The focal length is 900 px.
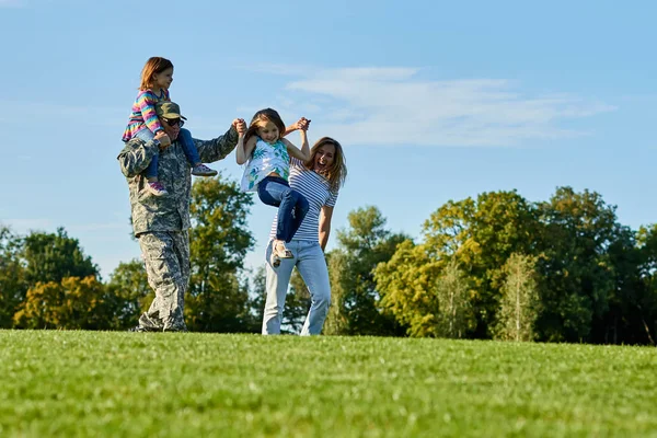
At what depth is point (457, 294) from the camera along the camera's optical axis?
63906 millimetres

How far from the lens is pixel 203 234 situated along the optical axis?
5969cm

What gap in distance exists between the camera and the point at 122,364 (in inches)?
366

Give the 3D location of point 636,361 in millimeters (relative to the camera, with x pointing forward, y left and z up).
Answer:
(11047, -3793, -1759)

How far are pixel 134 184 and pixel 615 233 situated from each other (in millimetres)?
70402

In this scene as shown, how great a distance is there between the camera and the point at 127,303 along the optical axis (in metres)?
71.7

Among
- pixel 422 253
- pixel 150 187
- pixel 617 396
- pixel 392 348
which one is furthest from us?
pixel 422 253

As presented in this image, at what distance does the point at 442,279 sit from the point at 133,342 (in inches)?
2136

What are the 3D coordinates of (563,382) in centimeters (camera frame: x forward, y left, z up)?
(896, -234, -163)

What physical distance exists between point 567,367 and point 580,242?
223 feet

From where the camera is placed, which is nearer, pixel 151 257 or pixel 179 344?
pixel 179 344

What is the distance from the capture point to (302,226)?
44.3ft

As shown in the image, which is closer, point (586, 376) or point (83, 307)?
point (586, 376)

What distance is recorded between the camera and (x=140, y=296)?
2598 inches

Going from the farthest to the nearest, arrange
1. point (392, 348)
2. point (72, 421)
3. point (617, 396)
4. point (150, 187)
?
point (150, 187) > point (392, 348) > point (617, 396) > point (72, 421)

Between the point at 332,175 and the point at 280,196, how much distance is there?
4.02 ft

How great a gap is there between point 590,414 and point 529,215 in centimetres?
6433

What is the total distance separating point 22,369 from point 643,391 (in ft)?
20.2

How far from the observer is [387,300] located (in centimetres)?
7262

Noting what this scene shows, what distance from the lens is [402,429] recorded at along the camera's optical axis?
6426mm

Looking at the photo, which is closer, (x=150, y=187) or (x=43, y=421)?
(x=43, y=421)

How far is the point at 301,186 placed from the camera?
1392 cm

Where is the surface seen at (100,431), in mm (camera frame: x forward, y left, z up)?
(6340, 1612, -1504)
